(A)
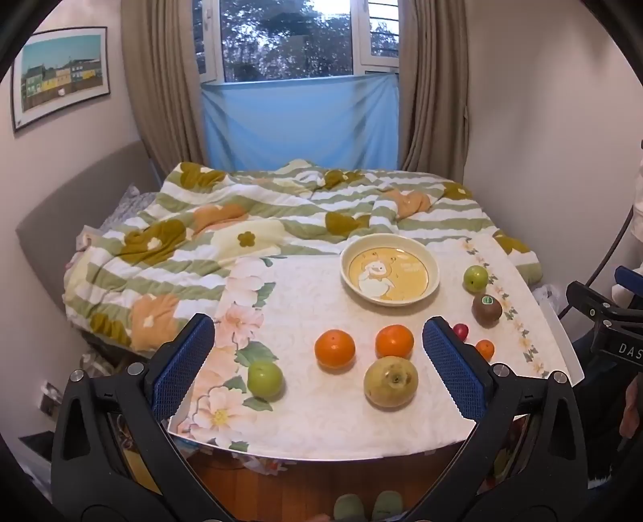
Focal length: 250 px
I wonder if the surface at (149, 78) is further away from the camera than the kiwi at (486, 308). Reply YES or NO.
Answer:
YES
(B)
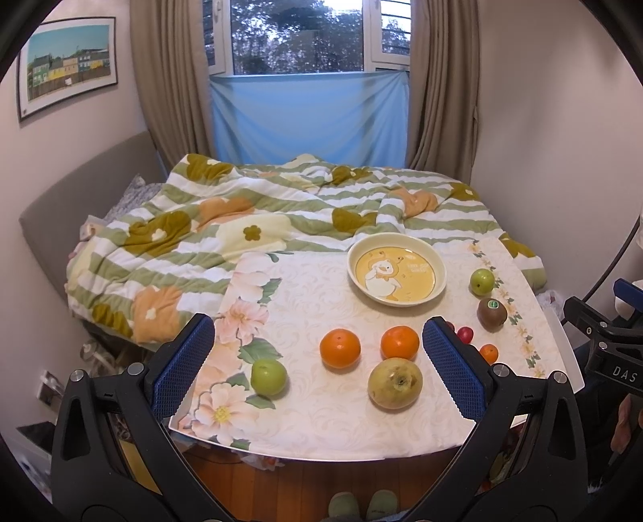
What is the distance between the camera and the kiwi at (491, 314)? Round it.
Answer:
Roughly 34 centimeters
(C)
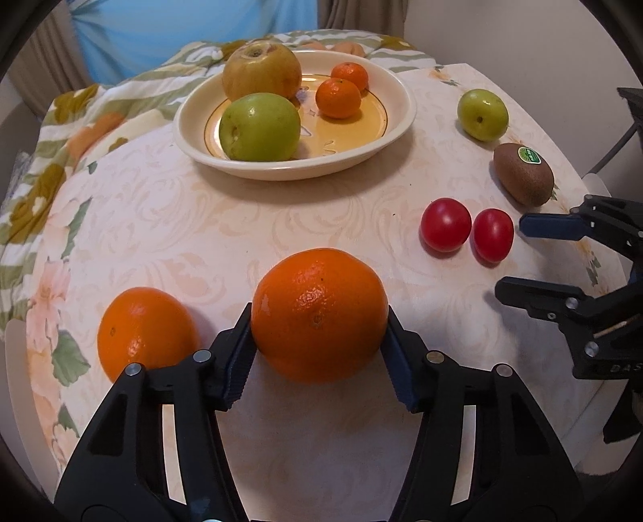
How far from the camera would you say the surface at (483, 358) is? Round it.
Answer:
Roughly 11 centimeters
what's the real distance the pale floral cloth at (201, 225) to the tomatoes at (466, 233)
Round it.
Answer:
Roughly 17 centimeters
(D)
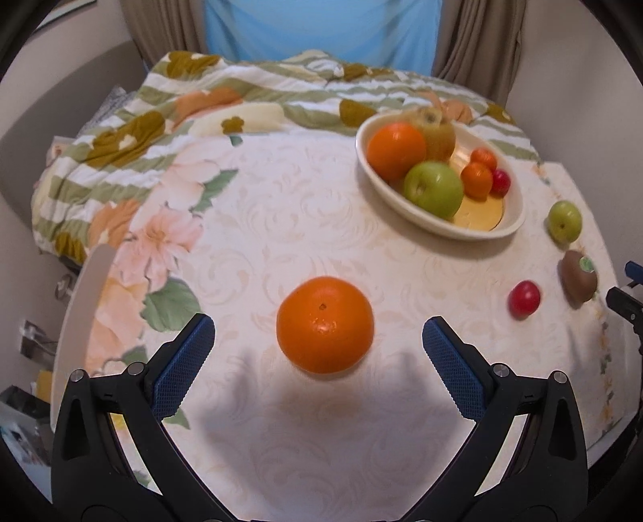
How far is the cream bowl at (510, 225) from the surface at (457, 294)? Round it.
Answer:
Roughly 8 centimeters
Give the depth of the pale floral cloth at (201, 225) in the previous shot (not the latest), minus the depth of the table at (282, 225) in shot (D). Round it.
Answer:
-6 centimeters
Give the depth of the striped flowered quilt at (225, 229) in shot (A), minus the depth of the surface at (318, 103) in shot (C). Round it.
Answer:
73 centimeters
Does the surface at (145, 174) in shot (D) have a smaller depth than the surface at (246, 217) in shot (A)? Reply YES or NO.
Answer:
YES
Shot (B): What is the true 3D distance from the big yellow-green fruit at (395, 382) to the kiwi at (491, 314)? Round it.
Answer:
Roughly 23 centimeters
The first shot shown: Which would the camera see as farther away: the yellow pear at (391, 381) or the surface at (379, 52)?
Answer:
The surface at (379, 52)
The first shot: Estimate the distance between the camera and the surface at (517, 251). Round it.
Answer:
Roughly 62 centimeters
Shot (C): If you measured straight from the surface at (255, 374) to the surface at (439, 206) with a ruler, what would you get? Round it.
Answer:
Roughly 14 centimeters
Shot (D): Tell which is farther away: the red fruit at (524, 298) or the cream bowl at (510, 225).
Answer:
The cream bowl
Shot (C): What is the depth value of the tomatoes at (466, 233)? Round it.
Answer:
Roughly 13 centimeters
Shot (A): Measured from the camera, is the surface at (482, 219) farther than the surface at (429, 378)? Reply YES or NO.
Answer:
YES
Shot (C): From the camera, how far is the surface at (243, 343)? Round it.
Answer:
Roughly 9 centimeters
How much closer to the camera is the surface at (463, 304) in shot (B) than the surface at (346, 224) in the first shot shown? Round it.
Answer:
51 centimeters
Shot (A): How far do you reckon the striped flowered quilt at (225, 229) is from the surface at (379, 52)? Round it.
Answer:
Roughly 142 centimeters
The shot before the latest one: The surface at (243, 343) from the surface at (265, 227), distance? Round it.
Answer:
Roughly 8 centimeters
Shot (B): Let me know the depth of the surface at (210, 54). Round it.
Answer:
Roughly 115 centimeters
